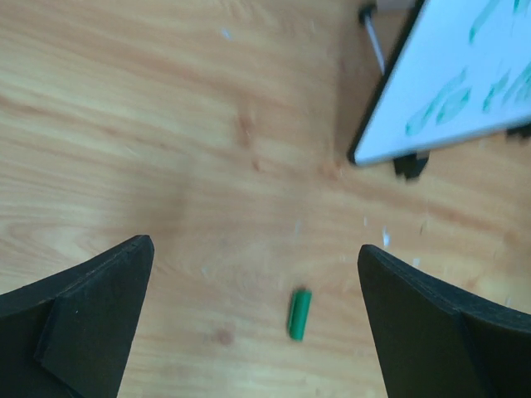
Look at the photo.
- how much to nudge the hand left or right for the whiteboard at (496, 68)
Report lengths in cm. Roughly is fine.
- Best guess: 18 cm right.
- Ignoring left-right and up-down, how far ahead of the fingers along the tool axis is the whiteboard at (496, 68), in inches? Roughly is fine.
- Something like 7 in.
